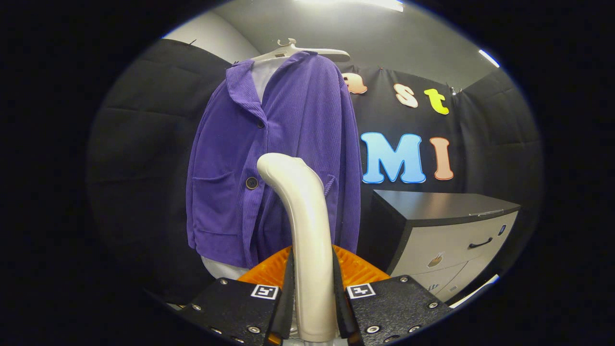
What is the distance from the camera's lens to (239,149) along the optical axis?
28.2 centimetres

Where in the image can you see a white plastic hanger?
(307, 50)

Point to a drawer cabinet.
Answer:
[447, 230]

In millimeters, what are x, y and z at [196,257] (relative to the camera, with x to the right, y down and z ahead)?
(-703, 545, 643)

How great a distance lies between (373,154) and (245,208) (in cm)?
69.8

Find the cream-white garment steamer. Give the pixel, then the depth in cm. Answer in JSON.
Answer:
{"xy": [302, 226], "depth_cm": 11.7}

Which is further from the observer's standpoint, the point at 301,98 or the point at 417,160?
the point at 417,160

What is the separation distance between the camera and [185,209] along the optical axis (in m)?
0.663

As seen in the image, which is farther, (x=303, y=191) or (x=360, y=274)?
(x=303, y=191)

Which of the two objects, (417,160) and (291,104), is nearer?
(291,104)

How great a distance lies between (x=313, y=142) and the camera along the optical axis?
27.0cm

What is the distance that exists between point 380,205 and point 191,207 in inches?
19.47

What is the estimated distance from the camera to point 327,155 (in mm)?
267

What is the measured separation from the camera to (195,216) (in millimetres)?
280

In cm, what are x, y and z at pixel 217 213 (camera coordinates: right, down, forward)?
(-19.4, 8.1, 27.5)

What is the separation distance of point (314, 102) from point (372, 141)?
58.6 cm

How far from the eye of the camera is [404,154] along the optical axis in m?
0.732

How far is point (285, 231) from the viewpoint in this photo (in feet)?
0.811

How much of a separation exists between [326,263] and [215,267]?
0.361m

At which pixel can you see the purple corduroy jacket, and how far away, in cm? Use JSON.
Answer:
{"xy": [230, 158], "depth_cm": 28.6}

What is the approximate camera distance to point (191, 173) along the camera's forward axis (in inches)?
12.19
